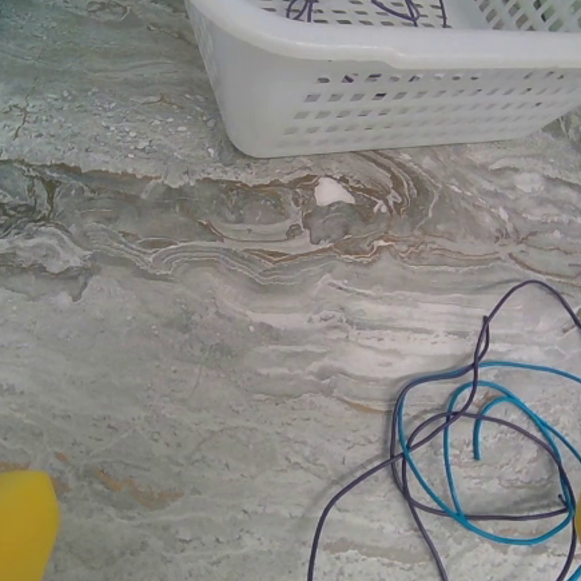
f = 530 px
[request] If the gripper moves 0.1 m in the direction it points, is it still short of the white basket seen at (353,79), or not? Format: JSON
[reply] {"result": true}
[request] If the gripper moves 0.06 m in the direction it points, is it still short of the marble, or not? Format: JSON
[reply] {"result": true}
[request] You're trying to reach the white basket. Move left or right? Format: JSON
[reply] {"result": "right"}
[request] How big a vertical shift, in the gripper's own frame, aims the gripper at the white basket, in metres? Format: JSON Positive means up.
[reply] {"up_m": 0.063}
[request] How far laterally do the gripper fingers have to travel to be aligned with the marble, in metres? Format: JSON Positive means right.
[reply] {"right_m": -0.071}
